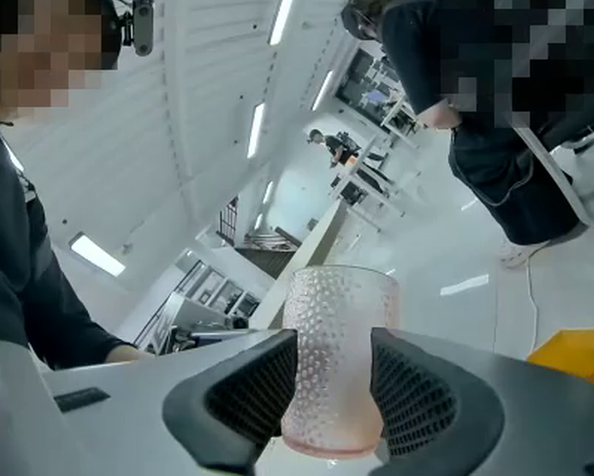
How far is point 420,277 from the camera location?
1.379m

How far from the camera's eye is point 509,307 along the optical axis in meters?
0.612

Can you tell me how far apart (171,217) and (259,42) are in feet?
10.912

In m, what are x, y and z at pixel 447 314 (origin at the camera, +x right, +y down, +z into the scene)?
(0.730, 0.400, 0.943)

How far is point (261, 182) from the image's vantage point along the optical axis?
481.2cm

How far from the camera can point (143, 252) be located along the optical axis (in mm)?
3782

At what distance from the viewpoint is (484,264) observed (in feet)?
2.874

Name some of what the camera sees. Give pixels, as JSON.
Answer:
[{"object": "cup", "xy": [335, 356]}, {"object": "bin", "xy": [584, 365]}]

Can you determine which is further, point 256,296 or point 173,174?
point 256,296

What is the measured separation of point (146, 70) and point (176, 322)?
2.651 meters

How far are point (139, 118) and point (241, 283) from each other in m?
3.248

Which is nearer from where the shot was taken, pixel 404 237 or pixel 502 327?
pixel 502 327

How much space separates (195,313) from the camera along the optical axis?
238mm

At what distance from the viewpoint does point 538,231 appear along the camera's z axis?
1.667ft

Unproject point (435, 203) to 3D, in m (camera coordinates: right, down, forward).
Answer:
(1.252, -0.306, 1.780)

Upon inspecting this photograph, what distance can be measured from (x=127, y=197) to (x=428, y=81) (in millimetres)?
3443

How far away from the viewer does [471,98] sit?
40.9cm

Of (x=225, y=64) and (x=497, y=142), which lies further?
(x=225, y=64)
